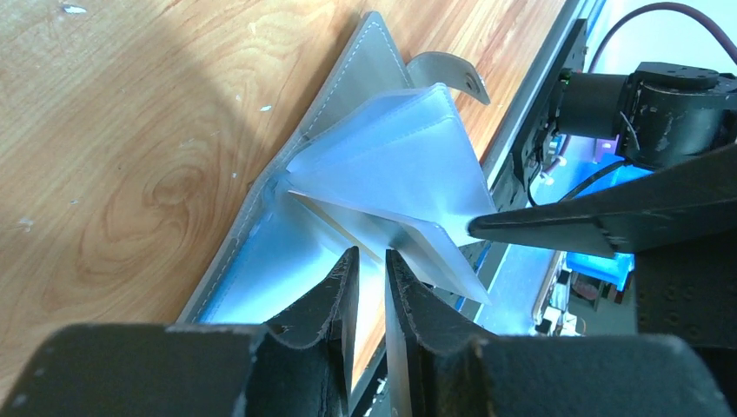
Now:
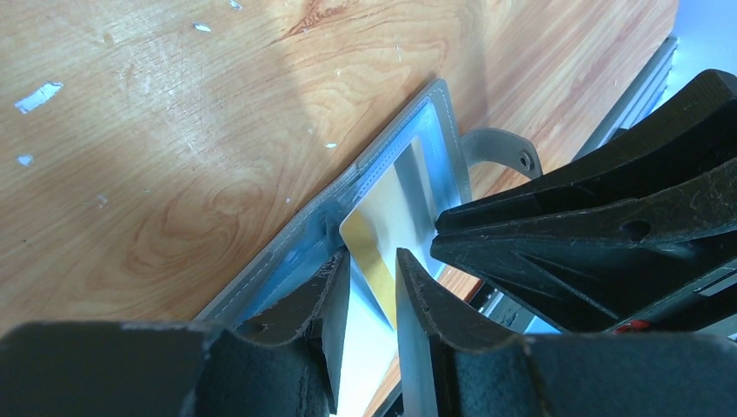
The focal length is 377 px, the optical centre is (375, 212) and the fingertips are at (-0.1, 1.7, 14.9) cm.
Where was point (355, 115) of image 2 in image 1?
[285, 69]
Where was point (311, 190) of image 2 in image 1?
[257, 159]
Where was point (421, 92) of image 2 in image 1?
[355, 31]
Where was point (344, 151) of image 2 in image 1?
[283, 110]
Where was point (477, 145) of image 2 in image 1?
[427, 71]
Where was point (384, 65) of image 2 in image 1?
[303, 7]
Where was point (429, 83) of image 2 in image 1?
[361, 18]
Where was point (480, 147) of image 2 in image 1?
[430, 72]
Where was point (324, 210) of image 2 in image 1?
[276, 181]
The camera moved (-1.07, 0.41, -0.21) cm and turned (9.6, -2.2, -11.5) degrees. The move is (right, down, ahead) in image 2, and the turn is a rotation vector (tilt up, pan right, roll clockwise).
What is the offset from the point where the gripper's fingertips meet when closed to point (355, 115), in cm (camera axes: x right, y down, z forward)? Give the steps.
In image 1: (285, 69)
Lens distortion: small
Corrected for the turn = (285, 69) rotated by (-9.6, 2.2, 11.5) degrees = (327, 125)
Shift in x = 327 - 355 = -28 px
Pixels from centre = 327 - 375 = -48 px
Depth = (focal length × move right - pixels from centre × move ahead) / shift = (377 × (-1.07) - (-48) × (-0.21)) / (-28) = (-403.39 - 10.08) / (-28) = -413.47 / (-28) = 14.8 cm
Right of the camera = (x - centre x) × depth / focal length = (355 - 375) × 14.8 / 377 = -0.8 cm
Down from the camera = (y - centre y) × depth / focal length = (115 - 212) × 14.8 / 377 = -3.8 cm
From the fingertips = (right, down, depth) - fingertips = (-0.8, -3.8, 14.8) - (-0.1, 1.7, 14.9) = (-0.7, -5.5, -0.1) cm
Between the fingers? no
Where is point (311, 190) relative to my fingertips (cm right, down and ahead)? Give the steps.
In image 1: (257, 159)
Lens distortion: small
Corrected for the turn = (257, 159) rotated by (-9.6, 2.2, 11.5) degrees = (281, 202)
Shift in x = 281 - 311 = -30 px
Pixels from centre = 281 - 375 = -94 px
Depth = (focal length × move right - pixels from centre × move ahead) / shift = (377 × (-1.07) - (-94) × (-0.21)) / (-30) = (-403.39 - 19.74) / (-30) = -423.13 / (-30) = 14.1 cm
Right of the camera = (x - centre x) × depth / focal length = (311 - 375) × 14.1 / 377 = -2.4 cm
Down from the camera = (y - centre y) × depth / focal length = (190 - 212) × 14.1 / 377 = -0.8 cm
From the fingertips = (right, down, depth) - fingertips = (-2.4, -0.8, 14.1) - (-0.1, 1.7, 14.9) = (-2.3, -2.5, -0.8) cm
Between the fingers? no
